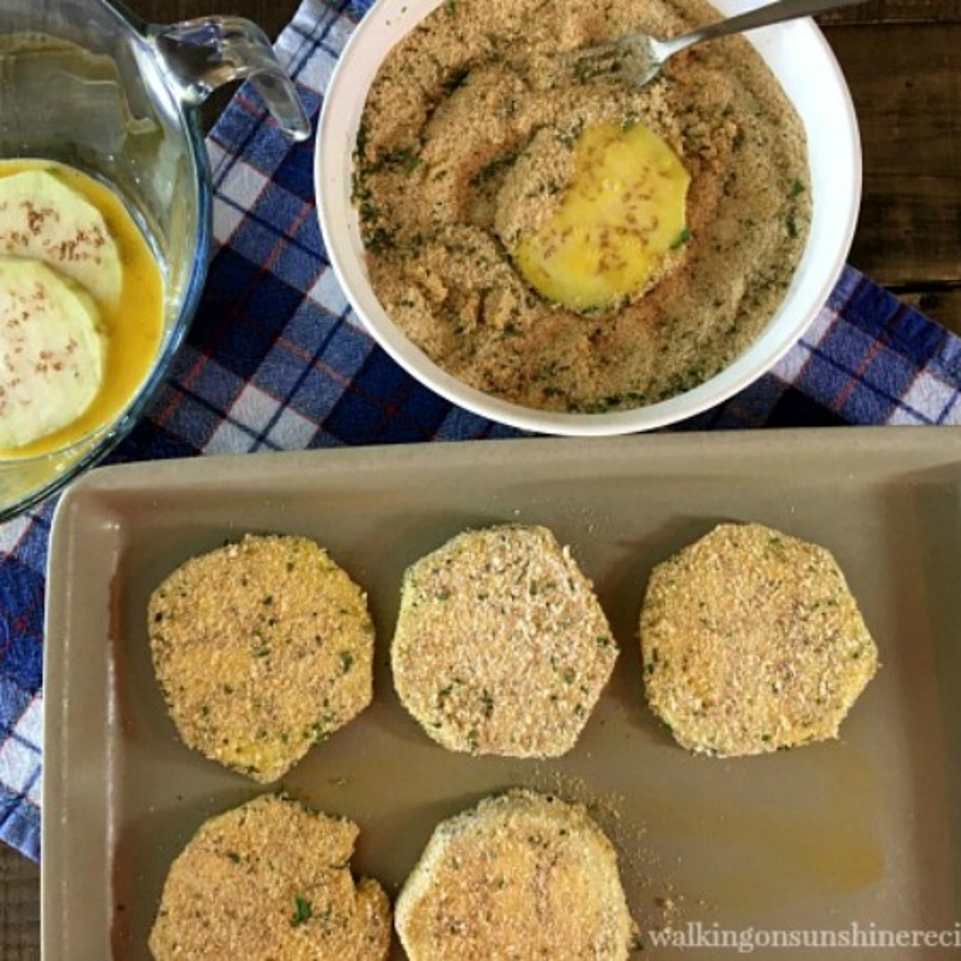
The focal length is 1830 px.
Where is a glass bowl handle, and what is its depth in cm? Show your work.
Pixel: (226, 64)
Edge pixels: (151, 28), (309, 122)
Size in the image = sqrt((309 - 151)^2 + (122 - 28)^2) = 184 px
Actual size: about 6.2 cm
Depth = focal length * actual size / size in the image = 1830 * 6.2 / 184 = 61.7 cm
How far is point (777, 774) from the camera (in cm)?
69.9
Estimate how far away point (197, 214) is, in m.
0.63
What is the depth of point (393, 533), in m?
0.71
